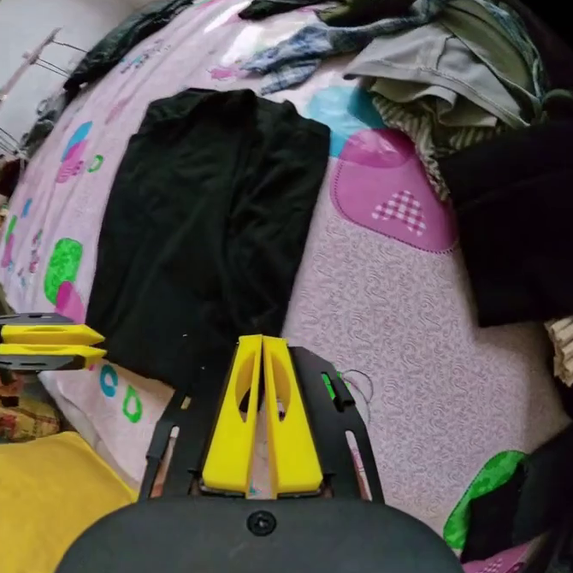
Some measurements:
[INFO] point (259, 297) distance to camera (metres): 0.241
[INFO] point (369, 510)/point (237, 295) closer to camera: point (369, 510)
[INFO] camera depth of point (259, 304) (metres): 0.241
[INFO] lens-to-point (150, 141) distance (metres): 0.314
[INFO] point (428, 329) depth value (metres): 0.210
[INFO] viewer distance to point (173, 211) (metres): 0.291
